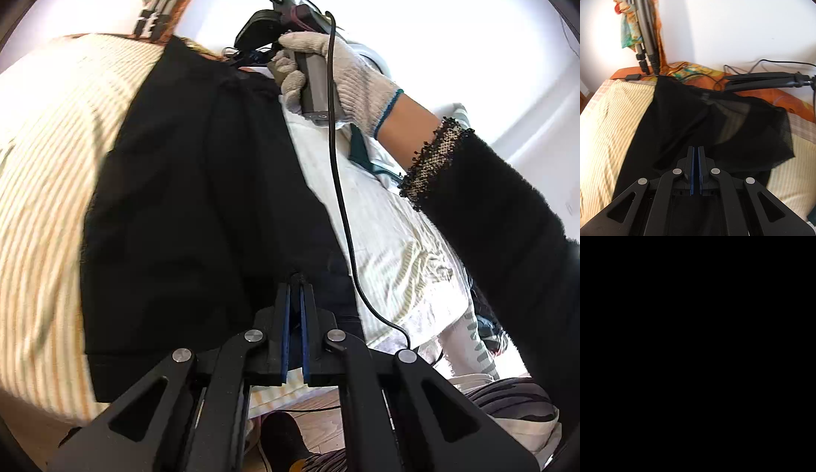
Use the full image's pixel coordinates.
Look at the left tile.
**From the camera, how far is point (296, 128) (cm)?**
It's roughly 34.8 centimeters from the lens.

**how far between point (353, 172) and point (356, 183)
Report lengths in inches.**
They're about 1.2 inches apart.

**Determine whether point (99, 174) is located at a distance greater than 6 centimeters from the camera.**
Yes

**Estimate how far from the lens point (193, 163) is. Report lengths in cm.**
The depth is 18.2 centimeters.

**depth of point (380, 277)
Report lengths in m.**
The camera is 0.266 meters from point (380, 277).

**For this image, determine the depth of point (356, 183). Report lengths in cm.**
That's 36.9 centimeters.

